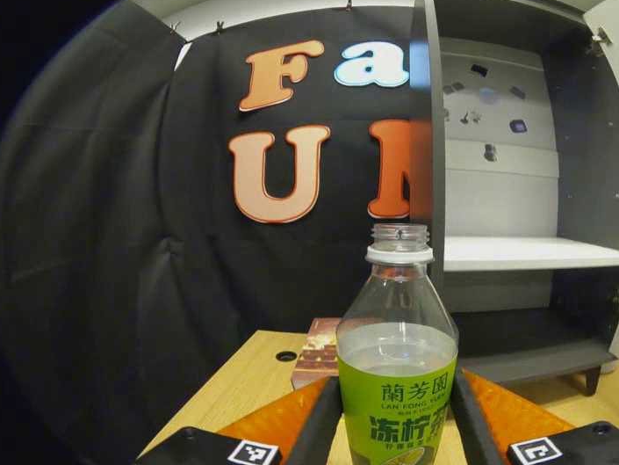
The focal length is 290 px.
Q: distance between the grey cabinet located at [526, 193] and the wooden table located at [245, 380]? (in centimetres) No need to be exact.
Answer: Roughly 81cm.
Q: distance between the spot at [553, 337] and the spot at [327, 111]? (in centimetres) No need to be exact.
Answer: Roughly 85cm.
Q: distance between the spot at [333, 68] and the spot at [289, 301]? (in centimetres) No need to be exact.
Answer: Roughly 82cm.
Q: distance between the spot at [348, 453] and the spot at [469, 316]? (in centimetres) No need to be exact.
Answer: Roughly 39cm.
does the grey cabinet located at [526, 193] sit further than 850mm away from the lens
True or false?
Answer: False.
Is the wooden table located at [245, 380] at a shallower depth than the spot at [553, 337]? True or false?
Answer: False.
